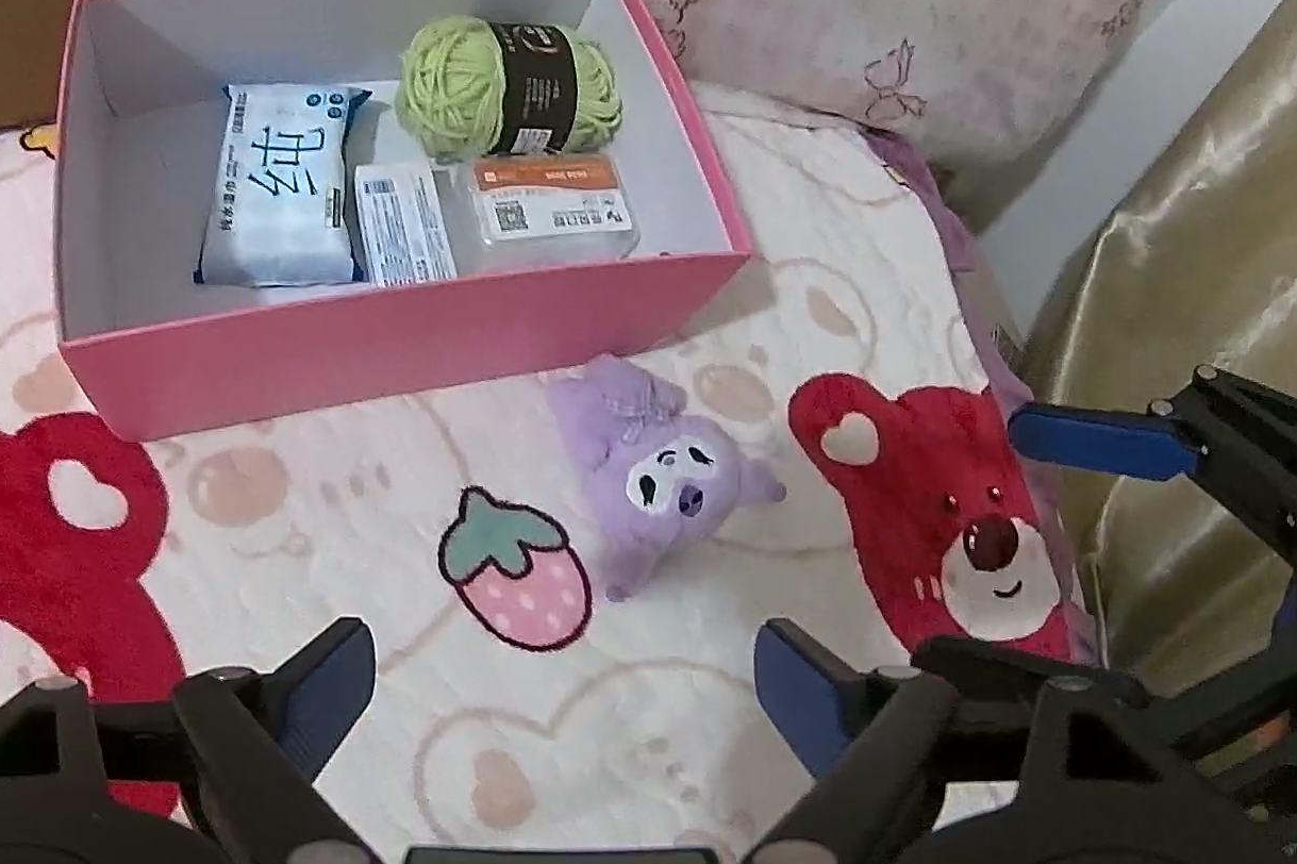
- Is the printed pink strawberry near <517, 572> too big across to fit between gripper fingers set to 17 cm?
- no
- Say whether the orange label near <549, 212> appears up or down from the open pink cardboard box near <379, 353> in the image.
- up
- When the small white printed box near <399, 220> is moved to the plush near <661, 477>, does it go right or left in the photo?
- right
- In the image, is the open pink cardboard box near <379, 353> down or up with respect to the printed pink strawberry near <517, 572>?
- up
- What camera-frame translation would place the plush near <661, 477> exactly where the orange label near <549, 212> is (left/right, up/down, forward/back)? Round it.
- left: 5 cm, up: 14 cm and forward: 3 cm
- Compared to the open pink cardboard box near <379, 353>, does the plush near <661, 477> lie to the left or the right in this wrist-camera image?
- right
